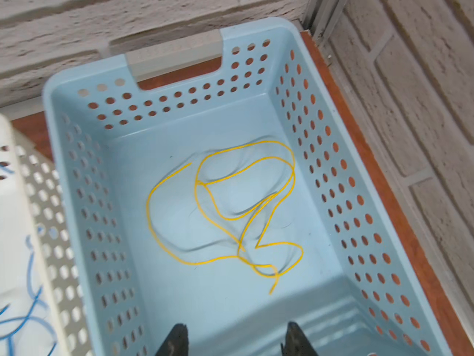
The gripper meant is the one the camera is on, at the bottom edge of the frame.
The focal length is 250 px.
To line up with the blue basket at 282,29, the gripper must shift right.
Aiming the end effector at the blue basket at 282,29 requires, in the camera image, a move up.
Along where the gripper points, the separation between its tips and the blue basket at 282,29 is 19.8 centimeters.
